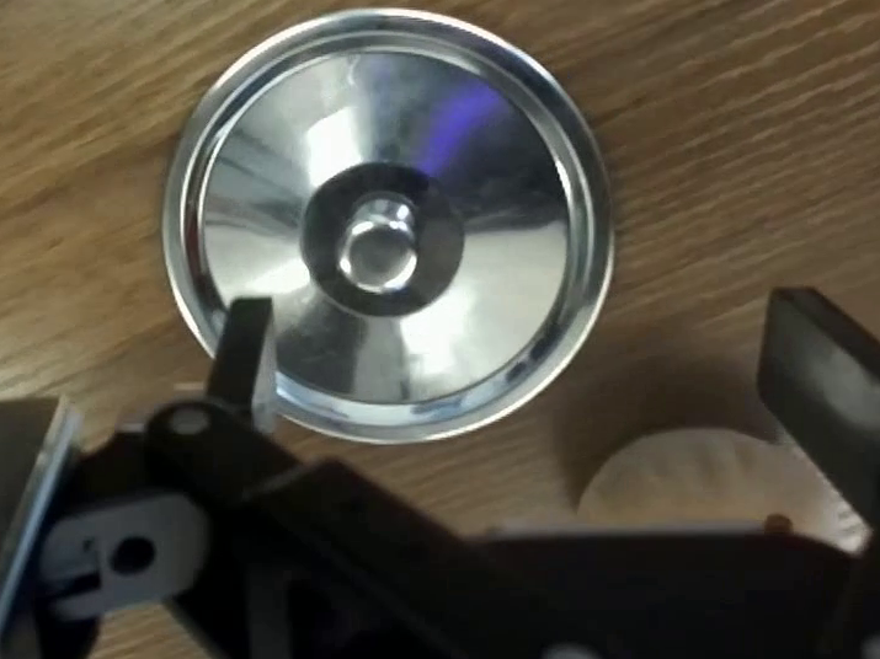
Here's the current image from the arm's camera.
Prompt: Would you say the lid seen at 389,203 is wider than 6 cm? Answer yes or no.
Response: Yes

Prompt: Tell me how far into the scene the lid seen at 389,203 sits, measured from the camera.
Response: Approximately 19.6 cm

